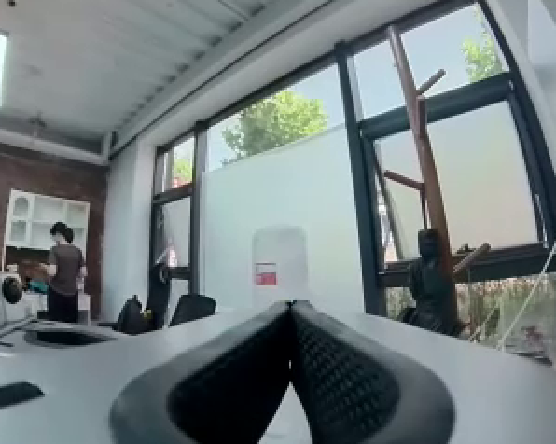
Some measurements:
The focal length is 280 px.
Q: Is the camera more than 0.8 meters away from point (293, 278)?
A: yes
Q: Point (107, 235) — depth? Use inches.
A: ~138.5 inches
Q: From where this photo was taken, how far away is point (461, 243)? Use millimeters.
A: ~1351 millimeters
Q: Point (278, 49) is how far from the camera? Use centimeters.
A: ~170.2 centimeters
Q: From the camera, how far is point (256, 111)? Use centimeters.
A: ~225.9 centimeters
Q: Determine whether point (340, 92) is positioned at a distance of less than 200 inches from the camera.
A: yes
